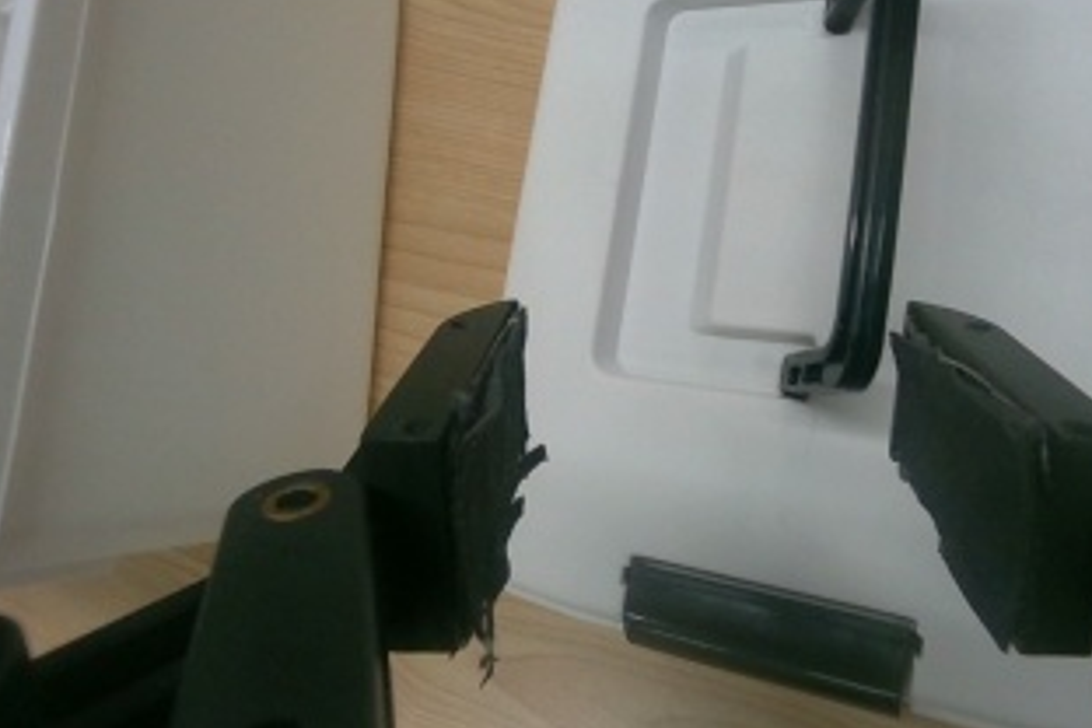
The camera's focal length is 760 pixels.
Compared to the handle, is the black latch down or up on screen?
down
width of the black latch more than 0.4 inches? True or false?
true
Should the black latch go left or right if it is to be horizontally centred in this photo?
left
